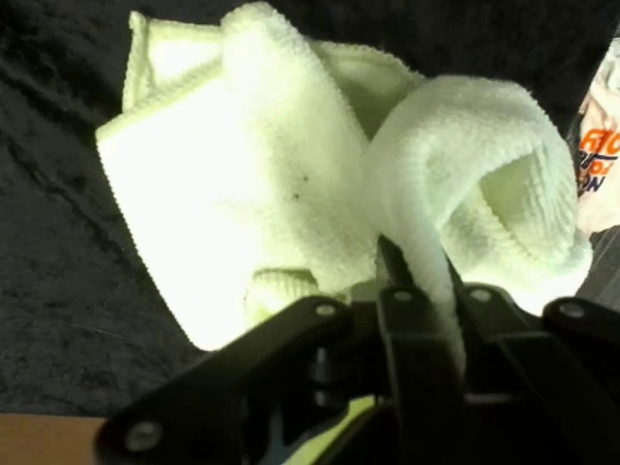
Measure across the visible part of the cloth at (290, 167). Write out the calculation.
Actual span ≈ 16.2 cm
Edge pixels: (111, 188), (559, 137)
Span in the image = √((559 - 111)² + (188 - 137)²) = 451 px
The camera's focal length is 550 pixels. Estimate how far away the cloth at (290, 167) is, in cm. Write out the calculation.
Distance from the camera = focal length × actual span / span in the image = 550 × 16.2 / 451 = 19.8 cm
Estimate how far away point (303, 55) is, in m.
0.172
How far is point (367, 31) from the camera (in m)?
0.201
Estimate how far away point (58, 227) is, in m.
0.238
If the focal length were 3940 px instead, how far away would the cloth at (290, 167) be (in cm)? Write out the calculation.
Distance from the camera = focal length × actual span / span in the image = 3940 × 16.2 / 451 = 141.5 cm
